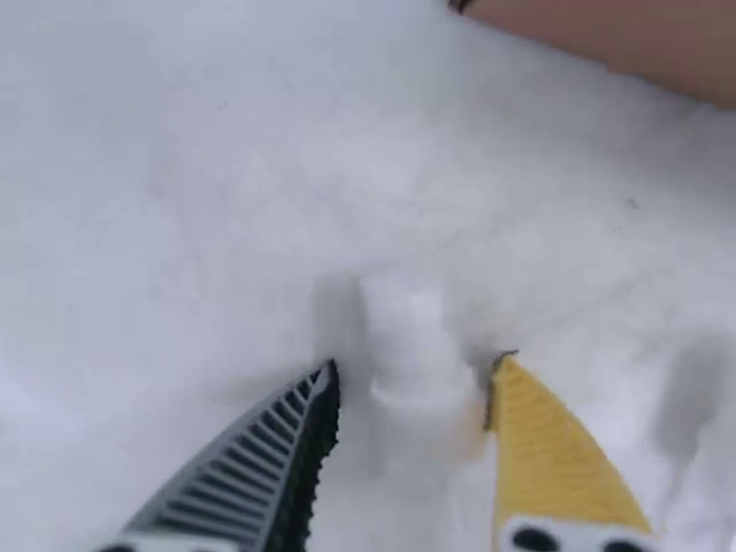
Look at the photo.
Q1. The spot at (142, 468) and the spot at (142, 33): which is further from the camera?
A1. the spot at (142, 468)

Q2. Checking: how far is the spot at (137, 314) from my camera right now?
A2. approximately 11.7 cm

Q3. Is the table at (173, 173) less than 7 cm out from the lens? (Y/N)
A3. N

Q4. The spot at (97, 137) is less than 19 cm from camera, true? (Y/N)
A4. Y

